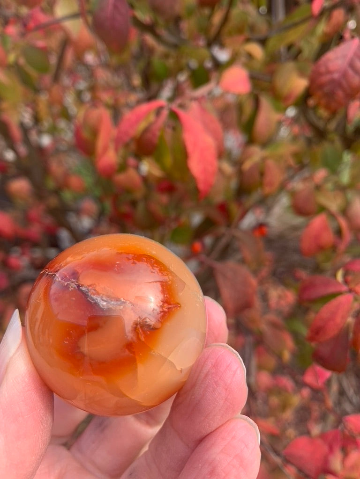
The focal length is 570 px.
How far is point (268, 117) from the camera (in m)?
0.217
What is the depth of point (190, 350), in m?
0.156
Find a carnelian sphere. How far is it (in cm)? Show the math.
Location: (116, 324)
Edges: (62, 396), (168, 251)
Apparent span = sqrt((168 - 62)**2 + (396 - 251)**2) = 180 px
Physical span ~ 4.8 cm
Depth = focal length * physical span / apparent span = 570 * 4.8 / 180 = 15.2 cm
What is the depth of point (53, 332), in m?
0.147
